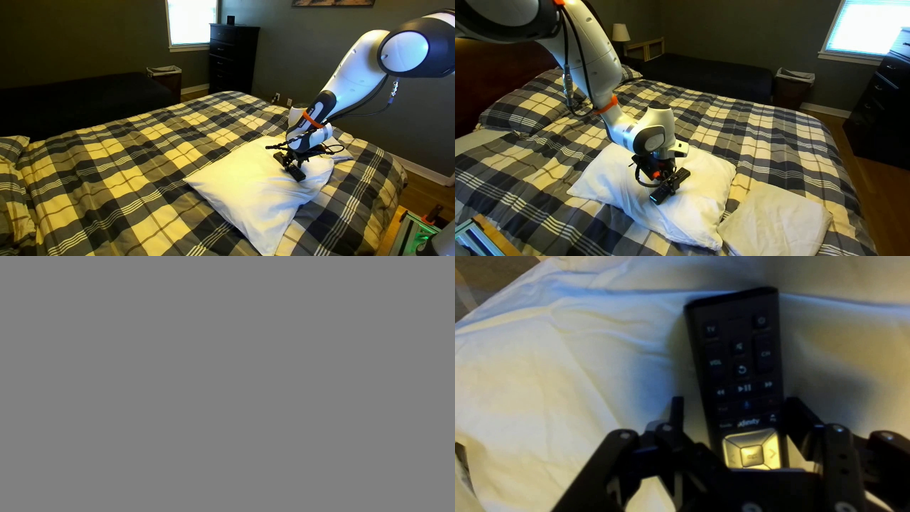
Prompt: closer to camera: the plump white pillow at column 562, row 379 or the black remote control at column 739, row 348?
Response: black remote control

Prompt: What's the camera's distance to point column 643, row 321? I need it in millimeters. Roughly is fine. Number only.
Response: 155

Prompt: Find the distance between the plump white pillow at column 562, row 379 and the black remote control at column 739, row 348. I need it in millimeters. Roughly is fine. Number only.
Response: 116

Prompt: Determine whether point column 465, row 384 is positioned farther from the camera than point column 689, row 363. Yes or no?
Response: Yes

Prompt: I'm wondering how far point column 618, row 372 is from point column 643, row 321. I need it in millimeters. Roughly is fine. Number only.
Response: 36

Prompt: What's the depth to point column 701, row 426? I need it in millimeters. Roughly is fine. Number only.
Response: 167

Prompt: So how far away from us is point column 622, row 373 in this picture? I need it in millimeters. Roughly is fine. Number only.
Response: 164

